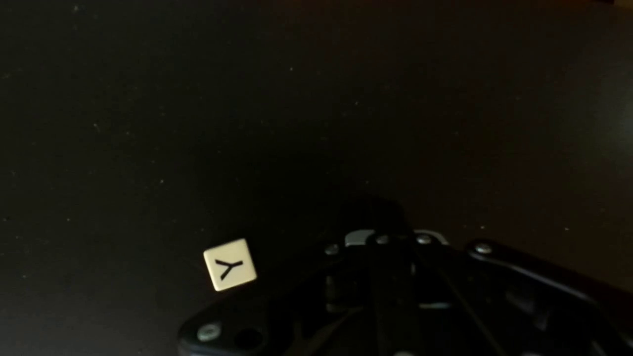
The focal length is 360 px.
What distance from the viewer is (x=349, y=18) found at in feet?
0.544

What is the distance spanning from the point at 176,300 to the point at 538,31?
217 millimetres

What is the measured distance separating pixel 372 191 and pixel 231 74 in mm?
83

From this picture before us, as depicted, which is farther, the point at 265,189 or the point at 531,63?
the point at 531,63

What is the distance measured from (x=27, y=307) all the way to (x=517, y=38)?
0.254m

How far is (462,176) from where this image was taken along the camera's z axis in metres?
0.181

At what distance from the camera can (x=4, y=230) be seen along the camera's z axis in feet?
0.480

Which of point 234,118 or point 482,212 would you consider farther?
point 482,212

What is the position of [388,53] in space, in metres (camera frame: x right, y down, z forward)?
(0.033, -0.060, 0.170)

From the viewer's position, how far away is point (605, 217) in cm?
19.9

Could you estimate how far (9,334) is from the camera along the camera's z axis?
149mm

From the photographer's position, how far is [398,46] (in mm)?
171

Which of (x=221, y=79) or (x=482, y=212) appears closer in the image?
(x=221, y=79)

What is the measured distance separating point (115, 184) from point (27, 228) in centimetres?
3.8

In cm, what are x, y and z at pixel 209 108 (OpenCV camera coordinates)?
(-4.7, -3.1, 15.7)

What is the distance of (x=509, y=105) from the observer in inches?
7.23

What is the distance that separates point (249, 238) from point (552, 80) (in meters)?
0.172

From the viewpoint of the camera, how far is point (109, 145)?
0.151 meters

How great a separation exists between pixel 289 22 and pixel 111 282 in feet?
0.448

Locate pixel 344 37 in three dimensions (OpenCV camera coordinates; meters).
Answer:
(0.012, -0.065, 0.166)

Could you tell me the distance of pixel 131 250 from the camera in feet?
0.510
